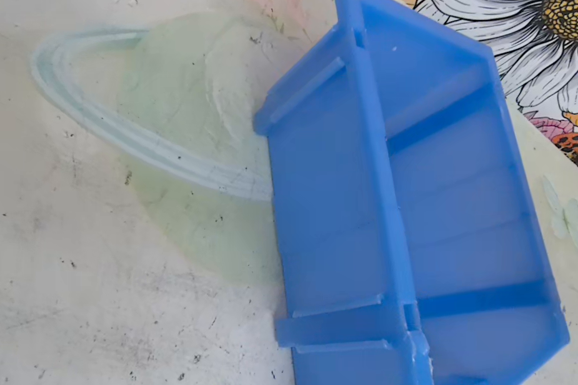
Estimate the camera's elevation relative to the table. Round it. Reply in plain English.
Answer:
It's 24 cm up.
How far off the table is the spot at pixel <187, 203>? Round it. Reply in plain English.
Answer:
It's 0 cm up.
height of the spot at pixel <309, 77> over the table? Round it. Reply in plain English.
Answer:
It's 8 cm up.
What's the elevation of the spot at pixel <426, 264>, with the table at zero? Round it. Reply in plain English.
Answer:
It's 2 cm up.
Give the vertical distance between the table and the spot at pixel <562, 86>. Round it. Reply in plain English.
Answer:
Its height is 5 cm.
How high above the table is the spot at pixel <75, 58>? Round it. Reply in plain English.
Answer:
Its height is 0 cm.
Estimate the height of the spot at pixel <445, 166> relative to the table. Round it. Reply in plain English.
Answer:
It's 6 cm up.
